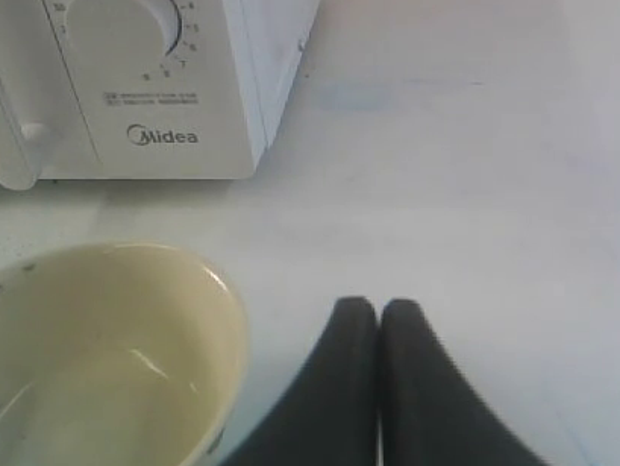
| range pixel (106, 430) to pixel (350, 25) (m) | 0.362 |
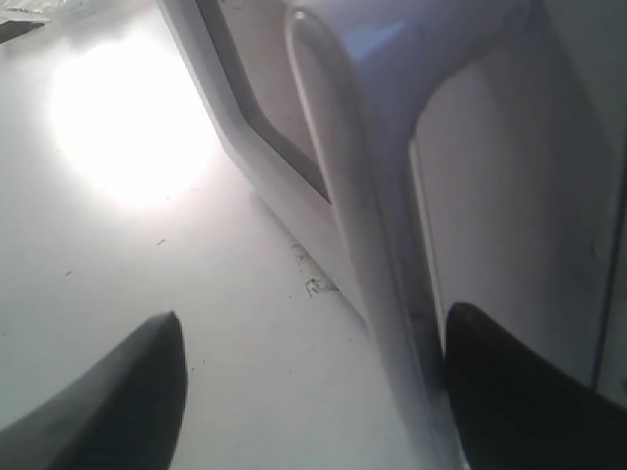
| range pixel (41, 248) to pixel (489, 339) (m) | 0.414 |
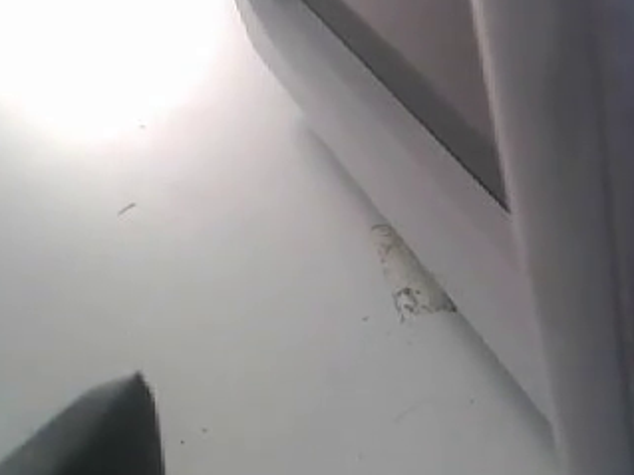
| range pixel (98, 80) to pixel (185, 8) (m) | 0.063 |
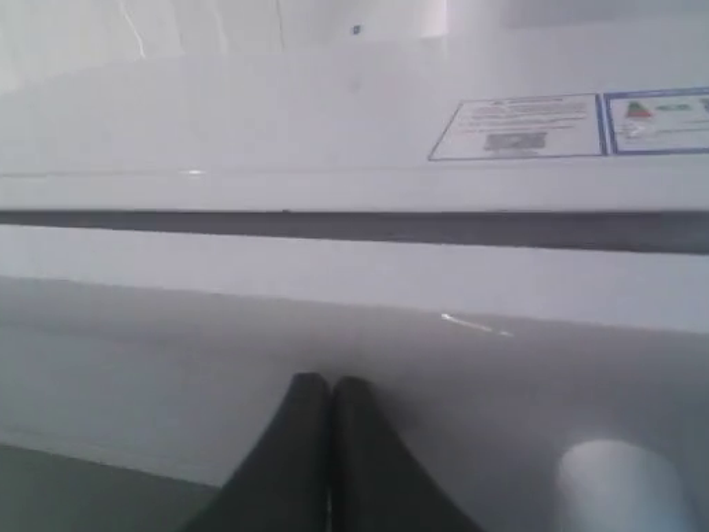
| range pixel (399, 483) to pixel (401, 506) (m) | 0.005 |
